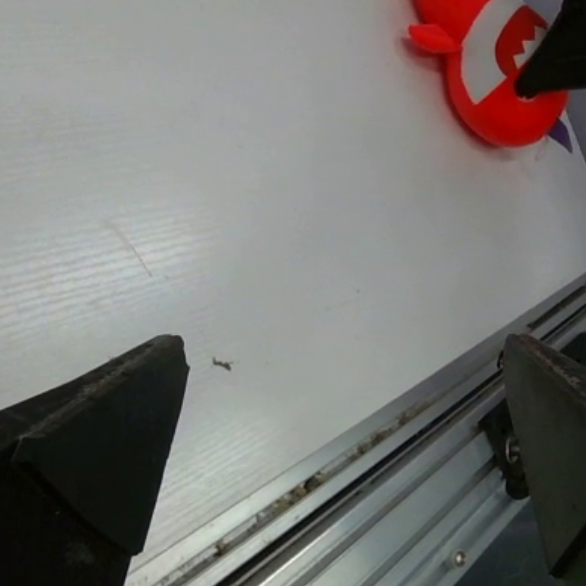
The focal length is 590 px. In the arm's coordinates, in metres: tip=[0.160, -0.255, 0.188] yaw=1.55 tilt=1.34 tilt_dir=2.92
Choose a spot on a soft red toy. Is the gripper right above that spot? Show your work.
Soft red toy: at (485, 32)
Going straight down, the gripper lands at: (104, 423)
Offset right in the picture ≈ 0.229 m
Offset up in the picture ≈ 0.327 m
Picture right, in the arm's axes = (cos(yaw), sin(yaw)) = (cos(1.55), sin(1.55)) = (0.021, 1.000)
Picture up, in the arm's axes = (-sin(yaw), cos(yaw)) = (-1.000, 0.021)
Move = offset right × picture right + offset up × picture up = 0.229 × (0.021, 1.000) + 0.327 × (-1.000, 0.021) = (-0.322, 0.236) m
New position = tip + move = (0.160, -0.255) + (-0.322, 0.236) = (-0.162, -0.019) m
Length of the move = √((-0.322)² + 0.236²) = 0.399 m
Lined up (within 0.02 m)? 0.399 ≥ 0.02, so no
